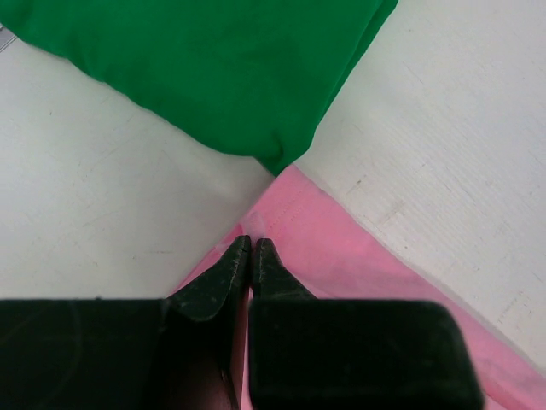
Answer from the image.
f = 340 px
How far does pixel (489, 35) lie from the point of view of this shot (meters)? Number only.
0.237
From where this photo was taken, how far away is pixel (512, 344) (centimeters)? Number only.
23.2
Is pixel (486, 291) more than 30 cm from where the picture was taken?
No.
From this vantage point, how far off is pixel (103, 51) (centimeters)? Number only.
19.3
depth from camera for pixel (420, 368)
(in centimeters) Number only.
3.1
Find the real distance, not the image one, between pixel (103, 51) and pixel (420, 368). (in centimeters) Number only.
22.3
